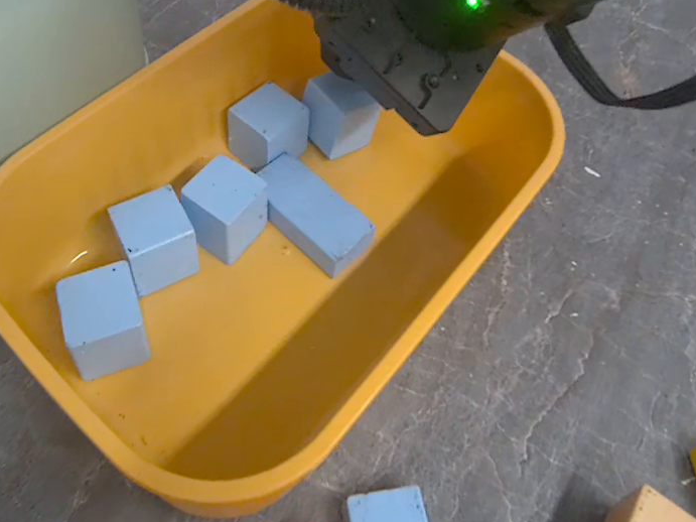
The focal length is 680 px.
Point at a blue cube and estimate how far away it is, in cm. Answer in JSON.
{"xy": [99, 304], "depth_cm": 26.9}
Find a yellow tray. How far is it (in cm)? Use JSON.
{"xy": [280, 347], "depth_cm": 29.6}
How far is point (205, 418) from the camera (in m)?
0.275
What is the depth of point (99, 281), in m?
0.276
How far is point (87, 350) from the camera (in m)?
0.263
